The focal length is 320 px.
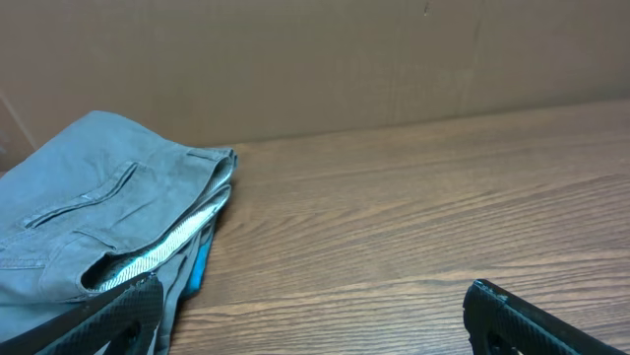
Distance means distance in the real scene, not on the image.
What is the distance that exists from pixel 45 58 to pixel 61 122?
0.368ft

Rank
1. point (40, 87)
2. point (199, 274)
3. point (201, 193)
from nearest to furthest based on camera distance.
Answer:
point (199, 274), point (201, 193), point (40, 87)

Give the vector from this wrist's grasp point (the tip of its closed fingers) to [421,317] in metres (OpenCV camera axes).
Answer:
(0.091, 0.085, 0.176)

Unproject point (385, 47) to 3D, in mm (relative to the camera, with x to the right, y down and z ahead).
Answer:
(119, -222, 544)

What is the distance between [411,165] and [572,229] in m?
0.213

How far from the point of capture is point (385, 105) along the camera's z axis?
60.5 centimetres

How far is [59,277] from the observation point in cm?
22.6

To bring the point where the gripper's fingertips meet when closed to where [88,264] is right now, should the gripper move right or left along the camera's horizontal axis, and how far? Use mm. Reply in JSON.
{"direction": "left", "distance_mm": 168}

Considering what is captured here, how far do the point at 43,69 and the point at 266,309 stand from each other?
0.534 m

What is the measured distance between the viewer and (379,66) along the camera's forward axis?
56.2cm

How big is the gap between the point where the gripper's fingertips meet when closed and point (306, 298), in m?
0.217

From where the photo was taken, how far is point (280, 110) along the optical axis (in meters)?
0.588

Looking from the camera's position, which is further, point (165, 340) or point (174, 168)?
point (174, 168)

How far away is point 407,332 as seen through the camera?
26.0 cm

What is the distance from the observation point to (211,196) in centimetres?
36.3

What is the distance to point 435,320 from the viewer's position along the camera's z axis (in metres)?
0.268

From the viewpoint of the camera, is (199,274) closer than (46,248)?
No

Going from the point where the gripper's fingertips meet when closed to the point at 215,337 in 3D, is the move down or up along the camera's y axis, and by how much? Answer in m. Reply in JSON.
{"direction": "down", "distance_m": 0.102}

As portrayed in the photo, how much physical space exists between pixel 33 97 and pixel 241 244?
0.469 metres

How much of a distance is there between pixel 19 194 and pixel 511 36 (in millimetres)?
762

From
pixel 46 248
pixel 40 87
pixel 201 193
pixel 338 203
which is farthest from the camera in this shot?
pixel 40 87

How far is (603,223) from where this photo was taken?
13.79 inches

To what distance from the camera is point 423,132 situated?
59.1cm

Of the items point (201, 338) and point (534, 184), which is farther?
point (534, 184)

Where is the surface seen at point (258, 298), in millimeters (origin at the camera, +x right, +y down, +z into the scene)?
(-54, 113, 302)

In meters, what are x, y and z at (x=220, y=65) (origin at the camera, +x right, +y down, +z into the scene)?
(-0.158, -0.187, 0.531)

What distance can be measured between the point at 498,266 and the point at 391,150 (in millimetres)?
273
